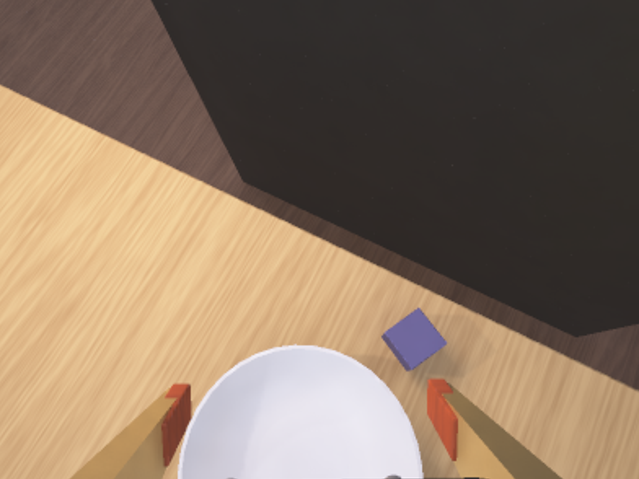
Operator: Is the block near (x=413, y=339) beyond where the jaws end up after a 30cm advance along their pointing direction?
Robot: no
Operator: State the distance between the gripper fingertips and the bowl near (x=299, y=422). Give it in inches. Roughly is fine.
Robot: 10
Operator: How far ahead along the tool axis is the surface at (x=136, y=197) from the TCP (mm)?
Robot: 323
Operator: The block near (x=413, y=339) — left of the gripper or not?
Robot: no
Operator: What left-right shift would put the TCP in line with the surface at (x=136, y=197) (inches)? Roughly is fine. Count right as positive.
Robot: -7
